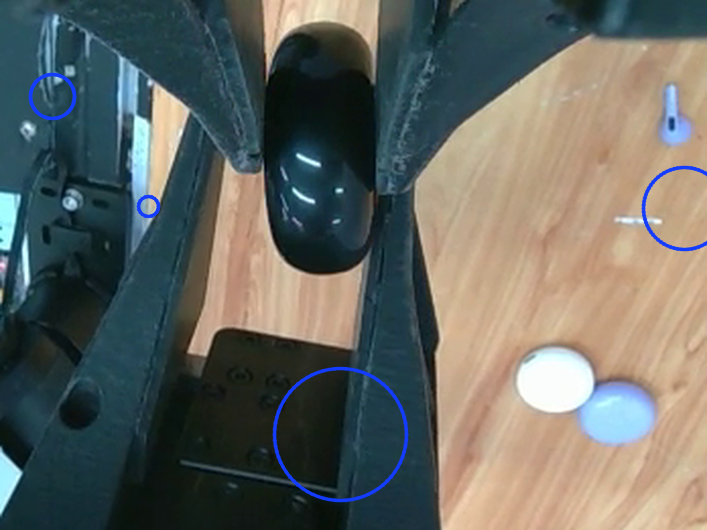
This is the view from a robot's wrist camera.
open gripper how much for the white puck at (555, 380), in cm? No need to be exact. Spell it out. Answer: Five centimetres
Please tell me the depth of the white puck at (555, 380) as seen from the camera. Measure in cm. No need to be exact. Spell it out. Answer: Fifty-two centimetres
